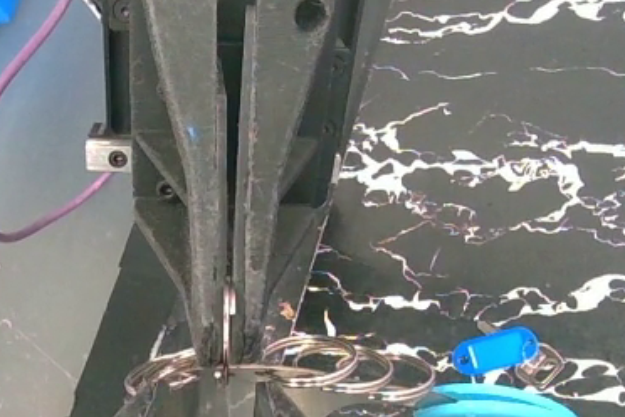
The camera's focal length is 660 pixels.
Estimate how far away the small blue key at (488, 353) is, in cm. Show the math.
Real size ~ 5.1 cm
Edges: (452, 365), (537, 339)
Size in pixels = sqrt((537 - 452)**2 + (365 - 339)**2) = 89 px
Depth = focal length * real size / size in pixels = 660 * 5.1 / 89 = 37.8 cm
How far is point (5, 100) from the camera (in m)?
0.661
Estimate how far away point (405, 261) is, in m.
0.441
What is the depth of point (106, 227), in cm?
54.8
